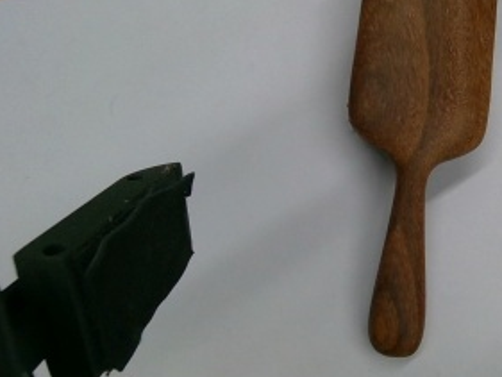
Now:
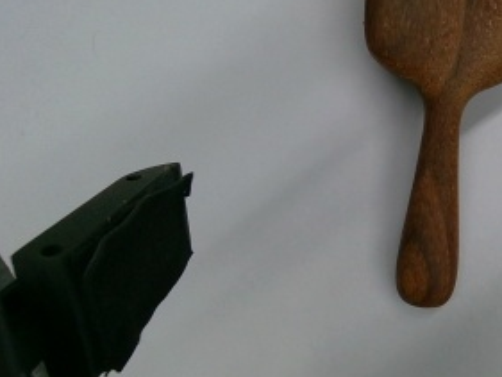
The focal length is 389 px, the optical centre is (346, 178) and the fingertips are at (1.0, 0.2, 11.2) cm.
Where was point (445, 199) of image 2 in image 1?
[413, 251]
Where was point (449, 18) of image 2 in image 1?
[416, 103]
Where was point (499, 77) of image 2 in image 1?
[456, 151]
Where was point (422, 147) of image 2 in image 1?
[393, 206]
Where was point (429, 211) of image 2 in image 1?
[399, 262]
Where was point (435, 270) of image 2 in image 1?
[404, 317]
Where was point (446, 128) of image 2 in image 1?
[414, 190]
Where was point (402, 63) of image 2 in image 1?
[378, 135]
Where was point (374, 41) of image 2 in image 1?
[356, 118]
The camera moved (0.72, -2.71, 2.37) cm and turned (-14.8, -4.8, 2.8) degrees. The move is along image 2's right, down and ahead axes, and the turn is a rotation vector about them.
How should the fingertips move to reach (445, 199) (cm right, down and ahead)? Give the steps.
Same point in image 1: (413, 251)
Lens distortion: small
Without the rotation = (413, 251) rotated by (14.8, 4.8, -2.8) degrees = (447, 146)
Shift in y = 146 − 199 = -53 px
Pixels from centre = 146 − 178 = -32 px
Depth = (focal length × move down − pixels from centre × move ahead) / shift = (389 × (-2.71) − (-32) × 2.37) / (-53) = (-1054.19 − (-75.84)) / (-53) = -978.35 / (-53) = 18.5 cm
Right of the camera = (x − centre x) × depth / focal length = (445 − 346) × 18.5 / 389 = 4.7 cm
Down from the camera = (y − centre y) × depth / focal length = (199 − 178) × 18.5 / 389 = 1.0 cm
From the fingertips = (right, down, depth) − fingertips = (4.7, 1.0, 18.5) − (1.0, 0.2, 11.2) = (3.7, 0.8, 7.3) cm
Between the fingers? no
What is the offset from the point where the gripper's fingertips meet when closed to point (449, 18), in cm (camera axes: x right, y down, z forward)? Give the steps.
Same point in image 1: (416, 103)
Lens distortion: small
Without the rotation = (416, 103) rotated by (14.8, 4.8, -2.8) degrees = (452, -17)
Shift in y = -17 − 18 = -35 px
Pixels from centre = -17 − 178 = -195 px
Depth = (focal length × move down − pixels from centre × move ahead) / shift = (389 × (-2.71) − (-195) × 2.37) / (-35) = (-1054.19 − (-462.15)) / (-35) = -592.04 / (-35) = 16.9 cm
Right of the camera = (x − centre x) × depth / focal length = (449 − 346) × 16.9 / 389 = 4.5 cm
Down from the camera = (y − centre y) × depth / focal length = (18 − 178) × 16.9 / 389 = -7.0 cm
From the fingertips = (right, down, depth) − fingertips = (4.5, -7.0, 16.9) − (1.0, 0.2, 11.2) = (3.5, -7.2, 5.7) cm
Between the fingers? no
